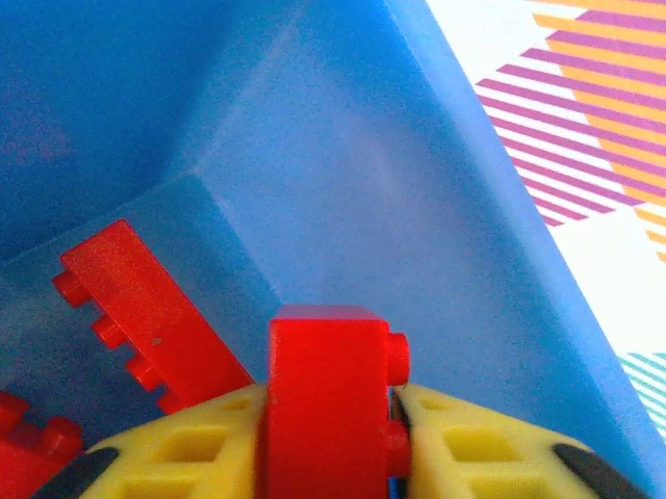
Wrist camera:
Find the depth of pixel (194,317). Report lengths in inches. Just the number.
4.7
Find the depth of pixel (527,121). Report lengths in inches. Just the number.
7.9
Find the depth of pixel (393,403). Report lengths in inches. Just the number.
3.5
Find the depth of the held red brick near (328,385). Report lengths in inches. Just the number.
2.7
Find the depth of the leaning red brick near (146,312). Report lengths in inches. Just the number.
4.5
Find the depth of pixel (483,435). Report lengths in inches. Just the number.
2.7
